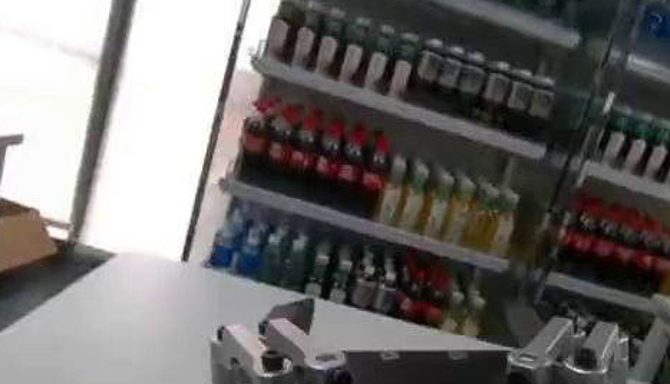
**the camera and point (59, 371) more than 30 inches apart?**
No.

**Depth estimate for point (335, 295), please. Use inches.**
56.3

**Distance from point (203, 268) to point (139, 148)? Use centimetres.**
158.3

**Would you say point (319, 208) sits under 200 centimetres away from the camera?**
Yes.

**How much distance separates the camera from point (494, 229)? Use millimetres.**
1393

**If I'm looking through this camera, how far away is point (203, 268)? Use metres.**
0.646

